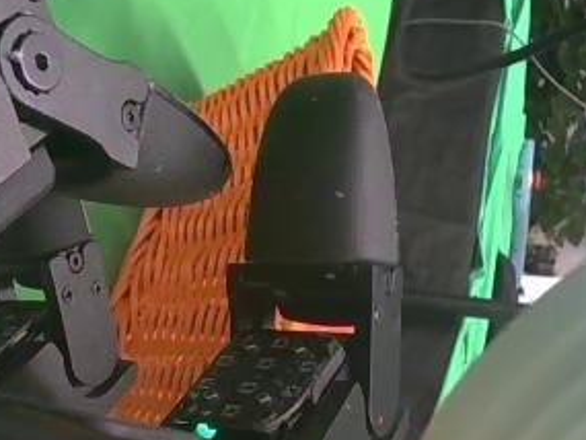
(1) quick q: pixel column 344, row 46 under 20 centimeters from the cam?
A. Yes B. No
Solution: B. No
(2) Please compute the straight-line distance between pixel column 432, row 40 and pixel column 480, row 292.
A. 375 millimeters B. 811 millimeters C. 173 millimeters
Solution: A. 375 millimeters
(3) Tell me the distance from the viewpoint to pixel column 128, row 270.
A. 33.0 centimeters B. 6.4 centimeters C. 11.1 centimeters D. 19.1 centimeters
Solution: A. 33.0 centimeters
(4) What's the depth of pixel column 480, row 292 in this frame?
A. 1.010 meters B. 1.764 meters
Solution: A. 1.010 meters
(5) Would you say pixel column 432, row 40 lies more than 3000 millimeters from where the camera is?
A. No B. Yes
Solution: A. No
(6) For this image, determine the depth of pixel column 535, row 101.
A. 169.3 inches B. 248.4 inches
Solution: A. 169.3 inches
